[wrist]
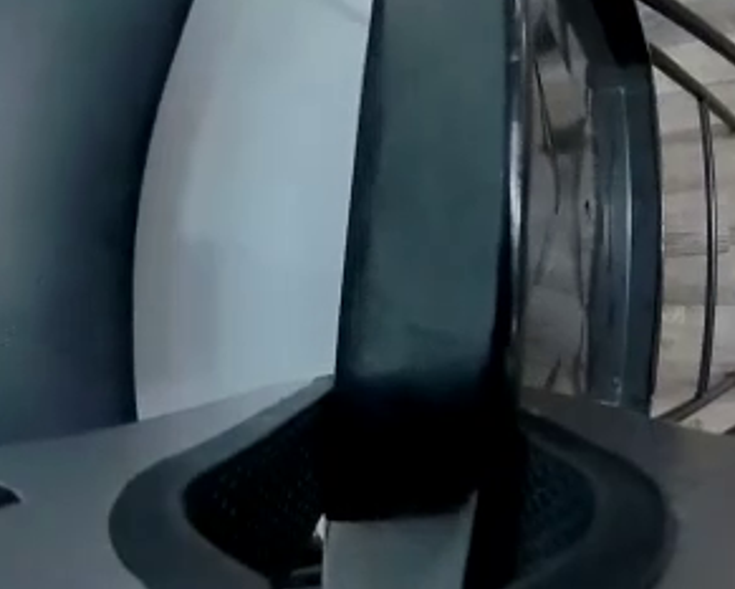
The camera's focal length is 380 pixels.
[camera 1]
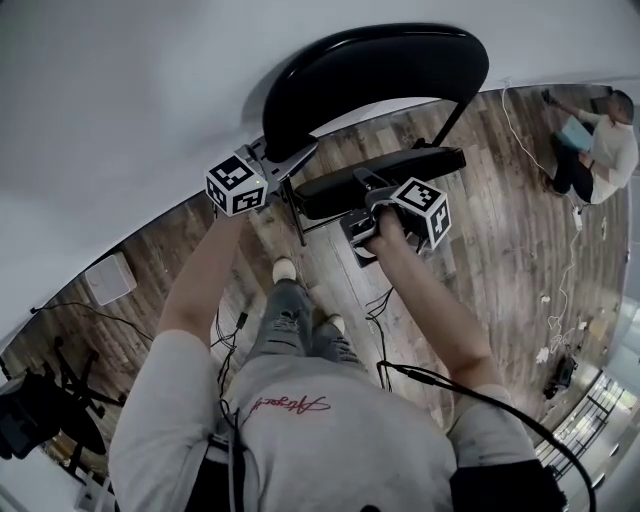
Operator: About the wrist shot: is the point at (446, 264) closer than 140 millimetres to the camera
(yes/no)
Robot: Yes.
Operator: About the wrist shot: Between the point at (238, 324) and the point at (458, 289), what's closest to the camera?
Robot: The point at (458, 289).
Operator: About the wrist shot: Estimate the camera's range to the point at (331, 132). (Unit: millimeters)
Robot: Roughly 319 millimetres.
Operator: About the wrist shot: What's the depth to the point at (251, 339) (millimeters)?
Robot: Roughly 316 millimetres.
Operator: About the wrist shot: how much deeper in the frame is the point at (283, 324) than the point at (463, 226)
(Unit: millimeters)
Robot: Roughly 254 millimetres.
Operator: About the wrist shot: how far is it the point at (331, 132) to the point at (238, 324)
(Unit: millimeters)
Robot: Roughly 184 millimetres.
